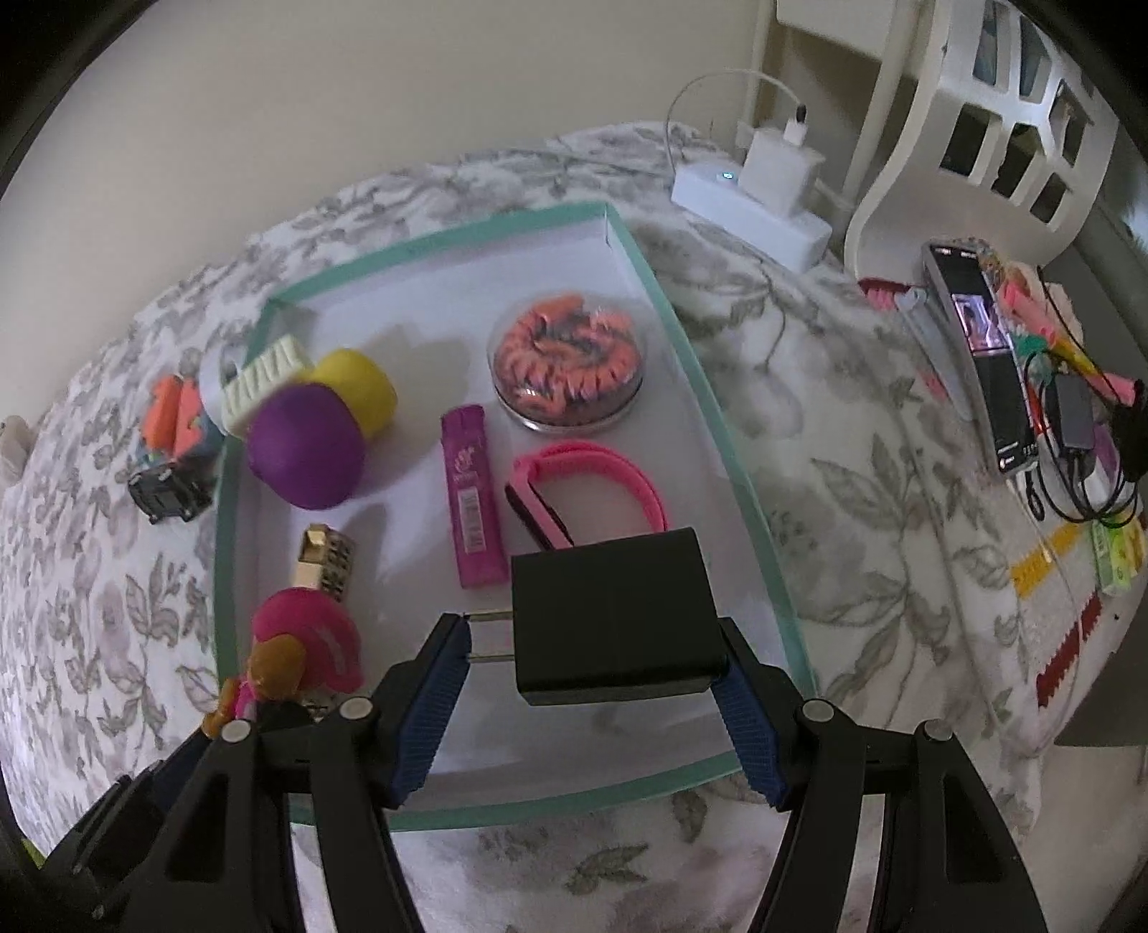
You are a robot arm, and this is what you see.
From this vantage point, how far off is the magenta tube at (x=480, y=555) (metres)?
Somewhere near 0.166 m.
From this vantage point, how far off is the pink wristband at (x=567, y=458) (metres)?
Somewhere near 0.176 m.
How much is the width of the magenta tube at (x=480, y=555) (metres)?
0.020 m, roughly.
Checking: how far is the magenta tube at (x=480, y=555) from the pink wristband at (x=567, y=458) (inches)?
Approximately 2.0 in.
